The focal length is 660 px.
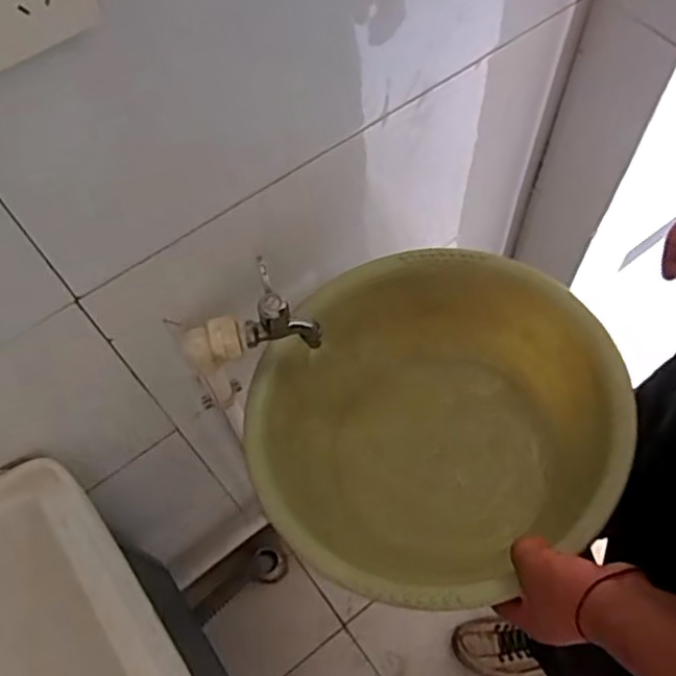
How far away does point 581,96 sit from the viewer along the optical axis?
80.7 centimetres

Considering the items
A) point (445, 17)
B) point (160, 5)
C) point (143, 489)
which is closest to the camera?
point (160, 5)

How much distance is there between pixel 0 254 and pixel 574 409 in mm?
581

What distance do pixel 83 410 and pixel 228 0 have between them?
0.393 m

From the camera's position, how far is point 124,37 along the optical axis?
15.36 inches

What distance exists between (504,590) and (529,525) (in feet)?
0.521

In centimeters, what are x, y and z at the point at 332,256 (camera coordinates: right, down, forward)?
(-0.6, -9.0, 72.2)

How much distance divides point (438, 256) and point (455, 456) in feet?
0.729

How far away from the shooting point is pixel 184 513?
43.61 inches

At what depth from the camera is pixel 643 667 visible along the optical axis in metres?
0.395

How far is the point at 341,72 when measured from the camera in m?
0.546

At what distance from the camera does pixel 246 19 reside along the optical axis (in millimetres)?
455

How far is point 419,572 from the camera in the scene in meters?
0.671

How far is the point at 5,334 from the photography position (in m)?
0.507

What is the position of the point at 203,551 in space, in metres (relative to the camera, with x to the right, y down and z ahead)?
(-0.230, 0.367, 1.127)

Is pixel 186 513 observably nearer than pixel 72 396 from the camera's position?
No

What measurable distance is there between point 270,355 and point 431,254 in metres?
0.207

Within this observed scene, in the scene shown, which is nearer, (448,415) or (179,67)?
(179,67)

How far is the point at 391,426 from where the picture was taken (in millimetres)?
741

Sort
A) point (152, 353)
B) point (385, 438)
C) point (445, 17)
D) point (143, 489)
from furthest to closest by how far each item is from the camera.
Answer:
1. point (143, 489)
2. point (385, 438)
3. point (152, 353)
4. point (445, 17)

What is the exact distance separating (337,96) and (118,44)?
0.706ft

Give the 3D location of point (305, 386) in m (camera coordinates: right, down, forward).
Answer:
(-0.036, 0.054, 0.727)

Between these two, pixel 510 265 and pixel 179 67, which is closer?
pixel 179 67
